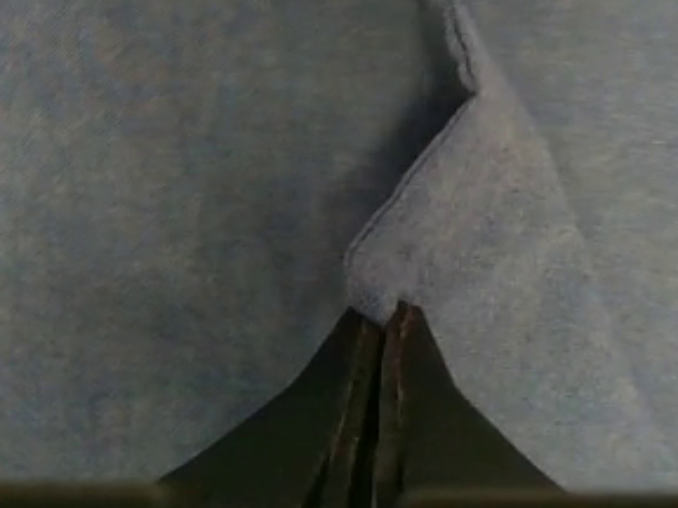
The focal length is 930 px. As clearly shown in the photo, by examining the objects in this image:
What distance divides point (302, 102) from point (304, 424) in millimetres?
63

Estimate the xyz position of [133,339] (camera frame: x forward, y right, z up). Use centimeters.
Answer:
(15.3, -3.3, -1.4)

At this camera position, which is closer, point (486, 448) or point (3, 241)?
point (486, 448)

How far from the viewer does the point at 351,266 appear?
0.492 feet

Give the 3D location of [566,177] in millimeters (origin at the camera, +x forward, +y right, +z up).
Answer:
(154, 39, 13)

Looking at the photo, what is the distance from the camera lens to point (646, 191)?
0.157 metres

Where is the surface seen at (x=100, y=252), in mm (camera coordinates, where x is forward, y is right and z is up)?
(147, -37, 0)

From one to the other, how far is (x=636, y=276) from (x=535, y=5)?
53mm

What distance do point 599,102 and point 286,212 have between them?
0.055 m

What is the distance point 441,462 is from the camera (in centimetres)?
8.4

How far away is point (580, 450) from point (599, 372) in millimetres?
16

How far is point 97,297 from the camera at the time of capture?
0.150m

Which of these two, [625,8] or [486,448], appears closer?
[486,448]

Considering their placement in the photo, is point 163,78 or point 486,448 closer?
point 486,448

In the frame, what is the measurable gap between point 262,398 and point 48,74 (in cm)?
6.4

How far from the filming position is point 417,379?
0.108 m

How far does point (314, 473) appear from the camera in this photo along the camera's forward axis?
82mm

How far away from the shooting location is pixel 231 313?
0.154m

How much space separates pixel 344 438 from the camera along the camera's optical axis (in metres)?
0.093

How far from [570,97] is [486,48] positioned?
0.017m

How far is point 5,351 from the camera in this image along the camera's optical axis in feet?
0.496
